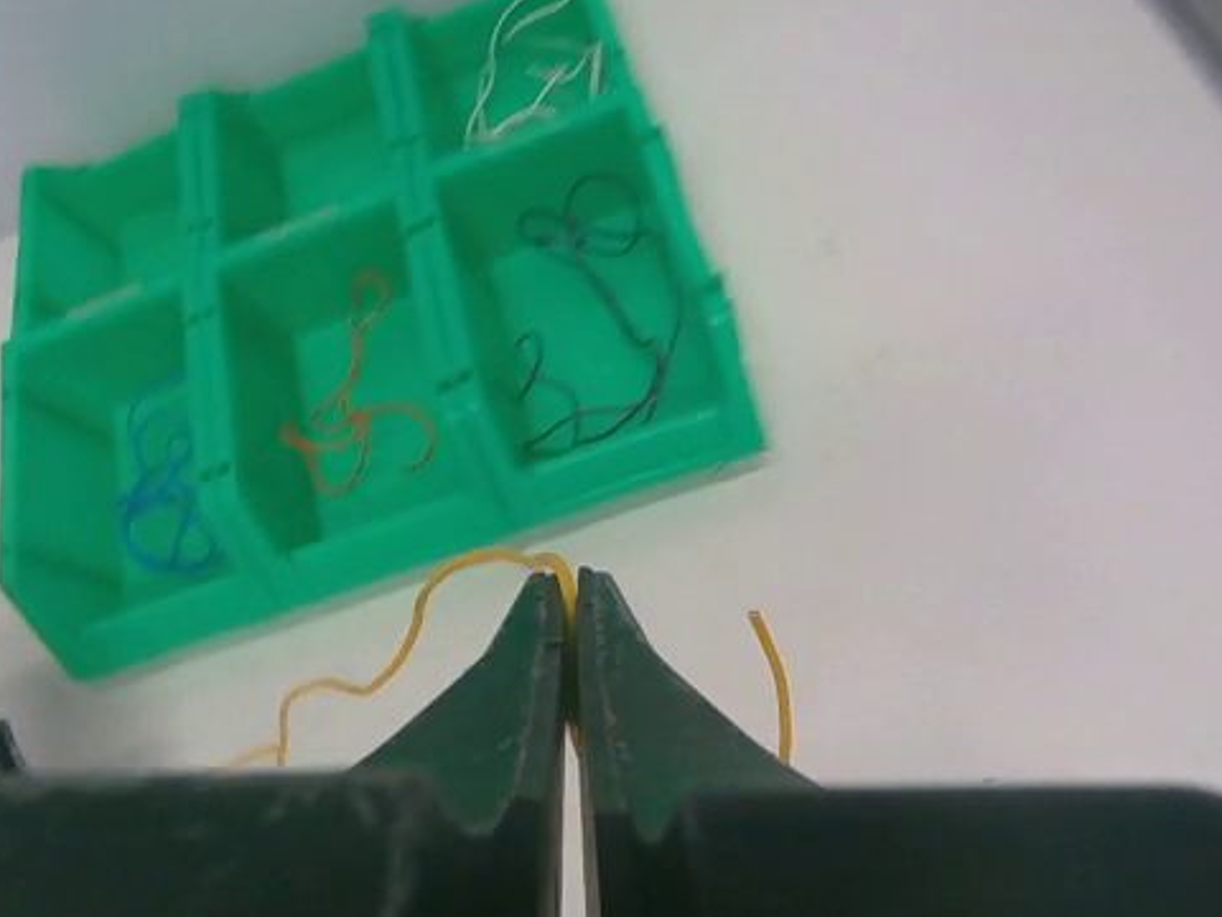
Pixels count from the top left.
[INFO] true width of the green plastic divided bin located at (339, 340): 35.8 cm
